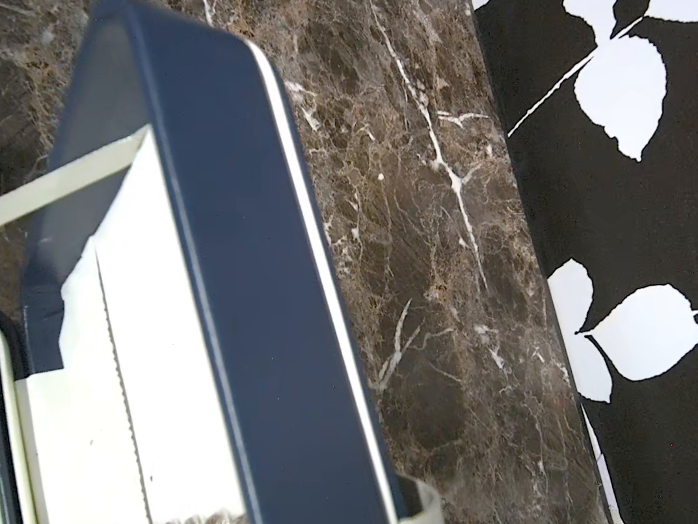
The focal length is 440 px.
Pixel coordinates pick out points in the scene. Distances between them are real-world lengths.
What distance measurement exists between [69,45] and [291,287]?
0.323m

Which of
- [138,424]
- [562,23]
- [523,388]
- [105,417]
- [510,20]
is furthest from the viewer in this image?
[510,20]

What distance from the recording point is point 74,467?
0.173 m

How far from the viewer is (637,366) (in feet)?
1.299

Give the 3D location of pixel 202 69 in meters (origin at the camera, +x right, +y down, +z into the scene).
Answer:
(-0.025, -0.030, 0.081)

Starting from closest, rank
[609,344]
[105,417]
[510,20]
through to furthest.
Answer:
[105,417], [609,344], [510,20]

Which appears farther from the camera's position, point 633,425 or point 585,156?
point 585,156

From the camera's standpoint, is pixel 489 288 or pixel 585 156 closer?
pixel 489 288

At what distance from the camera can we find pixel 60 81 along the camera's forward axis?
0.982ft

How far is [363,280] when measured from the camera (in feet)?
1.147

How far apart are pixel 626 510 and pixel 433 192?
0.349 metres

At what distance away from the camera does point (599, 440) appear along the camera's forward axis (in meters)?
0.427

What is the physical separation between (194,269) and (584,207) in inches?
18.02

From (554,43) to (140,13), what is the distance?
1.607ft

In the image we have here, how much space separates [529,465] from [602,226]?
8.83 inches

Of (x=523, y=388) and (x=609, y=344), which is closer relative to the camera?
(x=523, y=388)

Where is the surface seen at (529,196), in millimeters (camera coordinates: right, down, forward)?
(201, -64, 494)

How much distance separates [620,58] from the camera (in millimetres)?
411

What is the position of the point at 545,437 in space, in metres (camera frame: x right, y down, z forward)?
(0.178, 0.149, 0.377)

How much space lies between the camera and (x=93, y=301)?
0.517 feet

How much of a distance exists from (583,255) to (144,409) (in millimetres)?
434

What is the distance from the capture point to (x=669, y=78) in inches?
14.83

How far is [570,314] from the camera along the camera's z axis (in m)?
0.456
